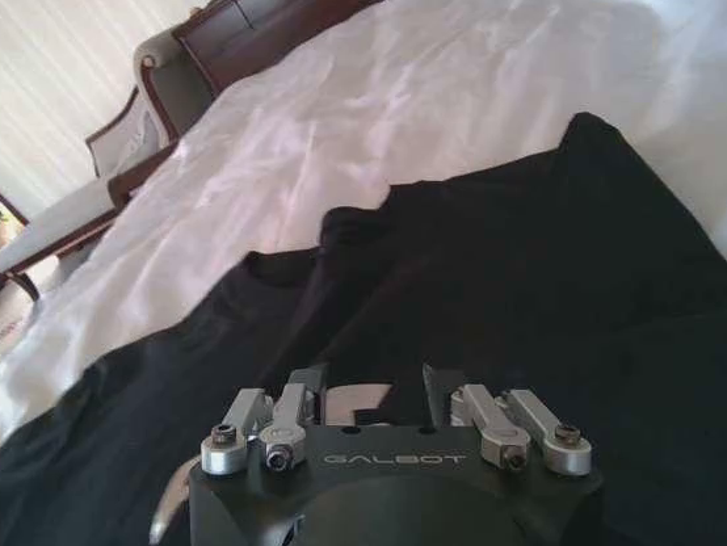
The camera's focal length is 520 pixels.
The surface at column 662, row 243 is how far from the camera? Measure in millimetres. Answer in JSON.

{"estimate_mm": 238}

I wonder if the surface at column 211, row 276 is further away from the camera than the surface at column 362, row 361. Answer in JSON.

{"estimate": true}

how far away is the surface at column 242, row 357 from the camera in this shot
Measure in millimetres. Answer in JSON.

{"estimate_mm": 326}

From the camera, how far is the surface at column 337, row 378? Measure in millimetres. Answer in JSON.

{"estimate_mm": 271}

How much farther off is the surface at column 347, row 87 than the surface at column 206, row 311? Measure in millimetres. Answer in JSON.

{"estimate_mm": 341}

